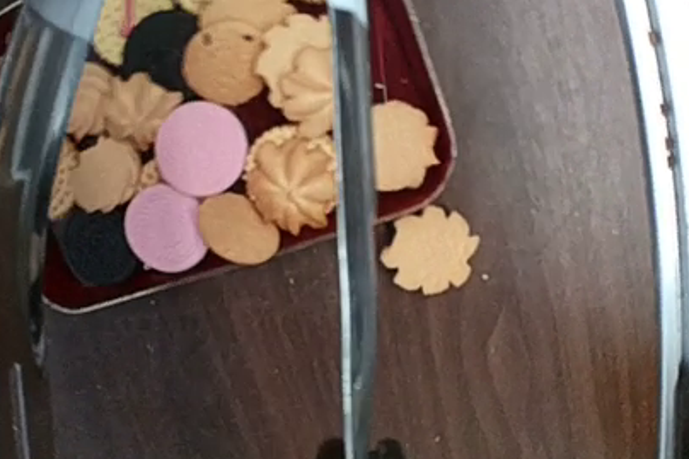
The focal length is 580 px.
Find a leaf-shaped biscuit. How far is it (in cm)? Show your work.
Pixel: (430, 249)
Opposite edges: (419, 290), (441, 207)
Size in pixels = √((441 - 419)² + (290 - 207)²) = 86 px
Real size ≈ 4.2 cm
Depth = focal length × real size / size in pixels = 580 × 4.2 / 86 = 28.3 cm
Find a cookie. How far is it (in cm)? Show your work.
Pixel: (220, 142)
Opposite edges: (186, 192), (215, 105)
Size in pixels = √((215 - 186)² + (192 - 105)²) = 92 px
Real size ≈ 4.3 cm
Depth = focal length × real size / size in pixels = 580 × 4.3 / 92 = 27.1 cm
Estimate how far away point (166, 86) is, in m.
0.257
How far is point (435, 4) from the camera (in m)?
0.266
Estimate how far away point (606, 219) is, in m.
0.273
